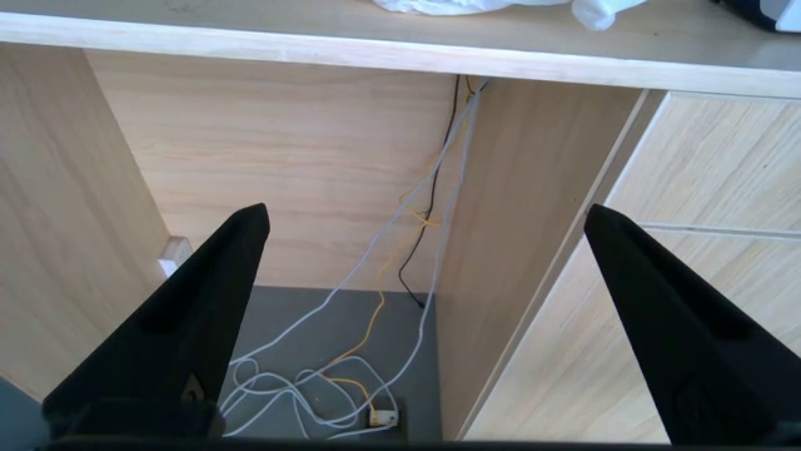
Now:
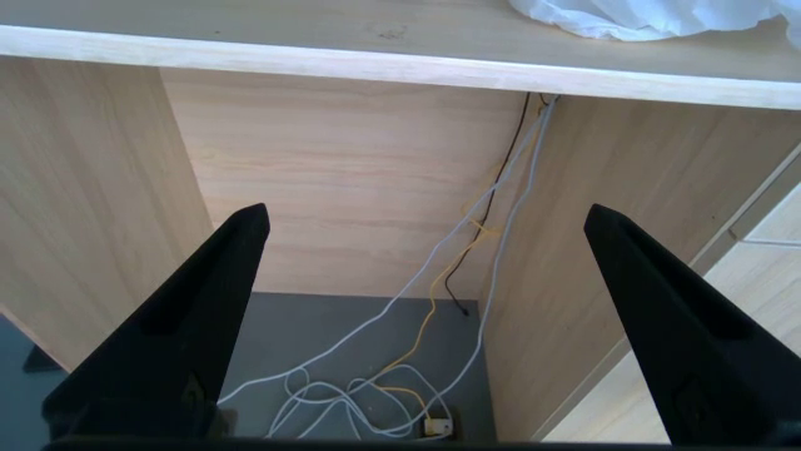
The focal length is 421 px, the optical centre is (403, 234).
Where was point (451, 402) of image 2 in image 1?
[398, 394]
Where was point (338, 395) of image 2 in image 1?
[285, 386]
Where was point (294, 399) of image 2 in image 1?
[241, 389]
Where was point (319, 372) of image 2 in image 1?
[267, 363]
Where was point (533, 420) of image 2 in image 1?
[465, 411]
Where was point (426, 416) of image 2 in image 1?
[370, 407]
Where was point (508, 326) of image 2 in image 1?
[452, 318]
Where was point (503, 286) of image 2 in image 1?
[449, 278]
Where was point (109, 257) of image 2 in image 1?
[25, 243]
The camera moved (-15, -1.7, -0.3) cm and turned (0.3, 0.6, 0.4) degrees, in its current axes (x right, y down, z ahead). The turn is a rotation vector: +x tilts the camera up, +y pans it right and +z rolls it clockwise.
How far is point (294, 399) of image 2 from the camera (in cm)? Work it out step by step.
Match in image 1: (241, 389)
Lens distortion: small
With the camera's turn undone = (241, 389) rotated by (-0.3, -0.6, -0.4) degrees = (237, 393)
Parallax in x = 237 − 294 = -57 px
Pixels from centre = 237 − 403 = -166 px
Depth = (focal length × move right − pixels from centre × move ahead) / parallax = (421 × (-15) − (-166) × (-0.3)) / (-57) = (-6315 − 49.8) / (-57) = -6364.8 / (-57) = 111.7 cm
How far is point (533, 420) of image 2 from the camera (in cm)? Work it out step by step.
Match in image 1: (465, 411)
Lens distortion: small
With the camera's turn undone = (465, 411) rotated by (-0.3, -0.6, -0.4) degrees = (462, 413)
Parallax in x = 462 − 533 = -71 px
Pixels from centre = 462 − 403 = 59 px
Depth = (focal length × move right − pixels from centre × move ahead) / parallax = (421 × (-15) − 59 × (-0.3)) / (-71) = (-6315 − (-17.7)) / (-71) = -6297.3 / (-71) = 88.7 cm
